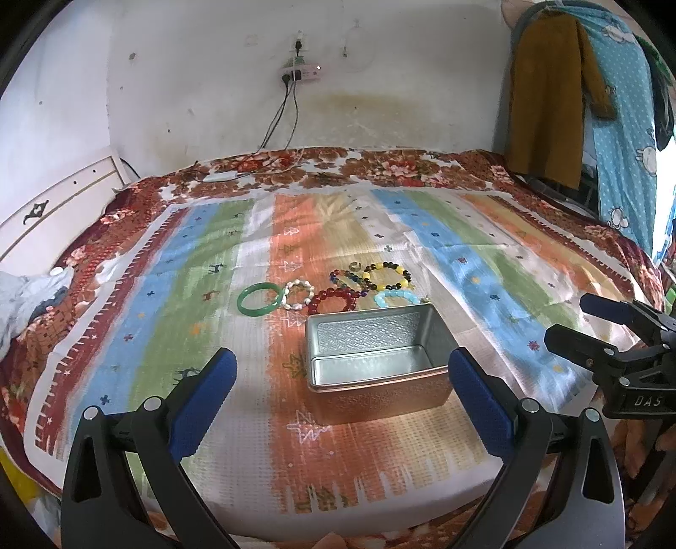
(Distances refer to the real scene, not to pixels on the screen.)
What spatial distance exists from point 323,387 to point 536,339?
1.074ft

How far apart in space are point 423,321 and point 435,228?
15.04 inches

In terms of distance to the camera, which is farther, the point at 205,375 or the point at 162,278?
the point at 162,278

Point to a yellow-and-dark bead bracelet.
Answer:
(387, 275)

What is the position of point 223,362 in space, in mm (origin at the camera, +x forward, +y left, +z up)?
(94, 49, -34)

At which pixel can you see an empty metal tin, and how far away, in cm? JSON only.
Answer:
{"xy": [374, 363], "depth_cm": 28.9}

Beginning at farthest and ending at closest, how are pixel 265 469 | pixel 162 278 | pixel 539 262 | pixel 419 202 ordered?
pixel 419 202, pixel 539 262, pixel 162 278, pixel 265 469

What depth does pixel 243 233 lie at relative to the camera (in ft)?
1.84

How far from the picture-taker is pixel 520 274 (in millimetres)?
450

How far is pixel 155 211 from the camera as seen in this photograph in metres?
0.69

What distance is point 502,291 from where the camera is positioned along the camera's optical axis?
40.6 centimetres

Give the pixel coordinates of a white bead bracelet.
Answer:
(299, 294)

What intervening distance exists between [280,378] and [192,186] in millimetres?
906

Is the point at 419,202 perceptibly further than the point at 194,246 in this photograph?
Yes

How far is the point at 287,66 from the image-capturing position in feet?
2.64

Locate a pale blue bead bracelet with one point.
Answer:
(396, 297)

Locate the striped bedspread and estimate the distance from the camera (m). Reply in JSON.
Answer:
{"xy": [486, 274], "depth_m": 0.451}

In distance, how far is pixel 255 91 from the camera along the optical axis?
0.85 metres

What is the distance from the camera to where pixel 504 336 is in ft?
1.04

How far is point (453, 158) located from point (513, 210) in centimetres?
44.3

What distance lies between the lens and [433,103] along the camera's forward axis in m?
1.00

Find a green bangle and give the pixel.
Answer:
(258, 299)

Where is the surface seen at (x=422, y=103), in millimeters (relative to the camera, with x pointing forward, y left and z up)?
(1003, -385, 845)
